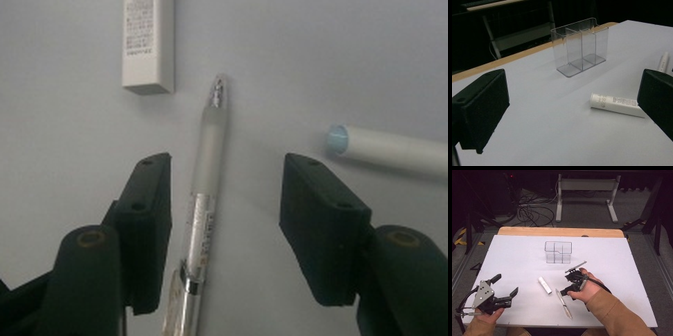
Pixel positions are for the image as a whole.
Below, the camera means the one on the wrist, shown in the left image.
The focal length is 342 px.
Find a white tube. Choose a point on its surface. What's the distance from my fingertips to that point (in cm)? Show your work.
Where the fingertips would meet: at (218, 179), depth ≈ 11.2 cm
White tube: at (425, 153), depth ≈ 12.6 cm
Forward = object depth - fingertip depth = 12.6 - 11.2 = 1.4 cm
Right of the fingertips ≈ 7.8 cm
Down from the fingertips ≈ -0.8 cm
Total distance = sqrt(forward^2 + right^2 + down^2) = sqrt(1.4^2 + 7.8^2 + (-0.8)^2) = 8.0 cm
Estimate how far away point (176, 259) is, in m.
0.159
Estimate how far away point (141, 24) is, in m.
0.153
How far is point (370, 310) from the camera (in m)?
0.066
